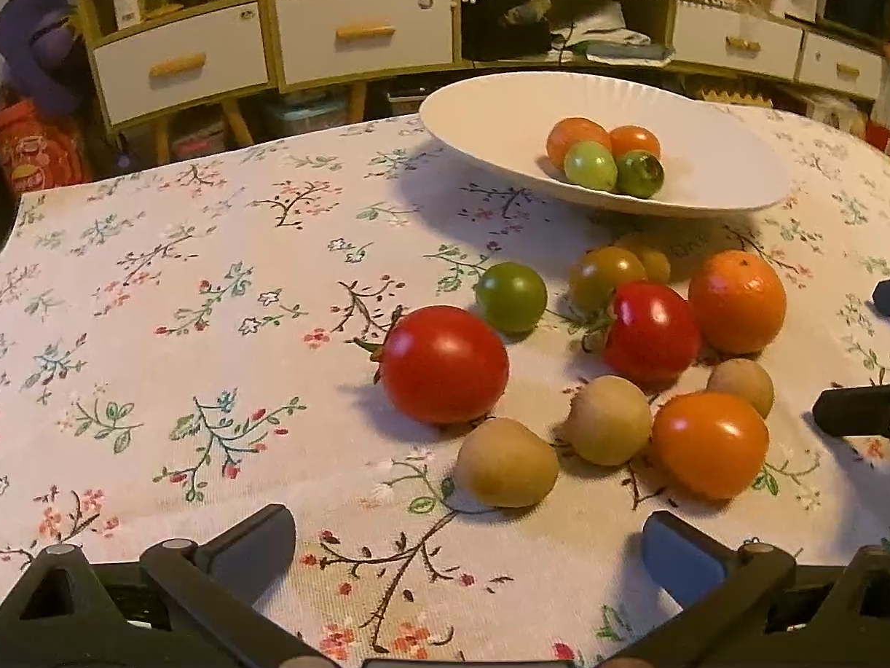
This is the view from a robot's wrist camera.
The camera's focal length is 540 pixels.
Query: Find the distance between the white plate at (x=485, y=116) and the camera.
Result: 29.9 cm
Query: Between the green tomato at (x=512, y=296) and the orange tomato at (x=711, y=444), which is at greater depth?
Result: The green tomato
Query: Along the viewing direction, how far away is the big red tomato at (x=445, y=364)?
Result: 16.0 cm
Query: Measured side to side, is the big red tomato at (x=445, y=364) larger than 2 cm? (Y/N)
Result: Y
